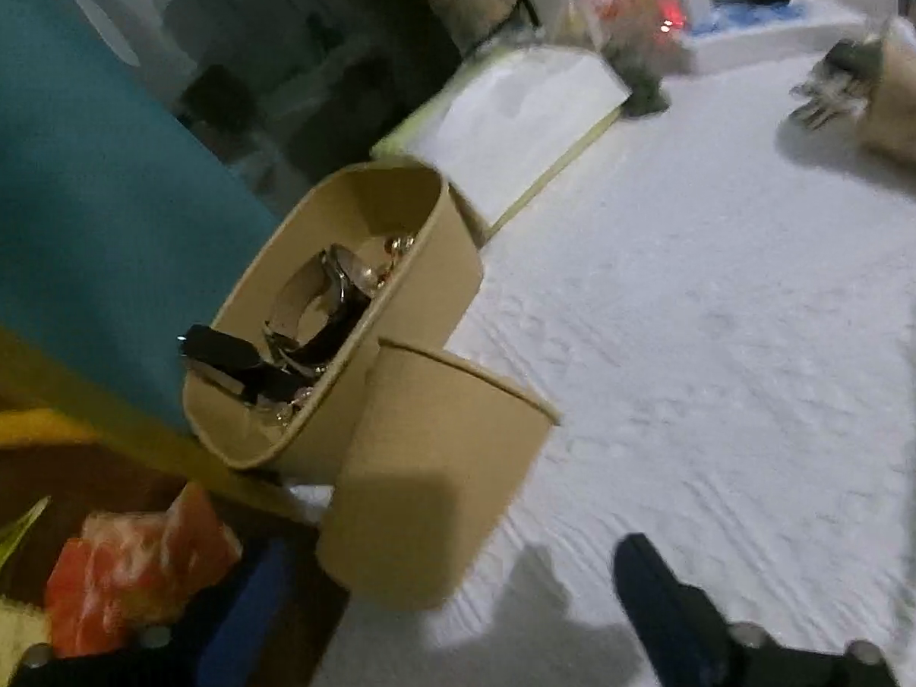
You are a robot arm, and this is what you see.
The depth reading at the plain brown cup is 5.8 inches.
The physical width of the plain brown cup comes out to 2.4 inches.
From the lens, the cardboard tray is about 7.9 inches away.
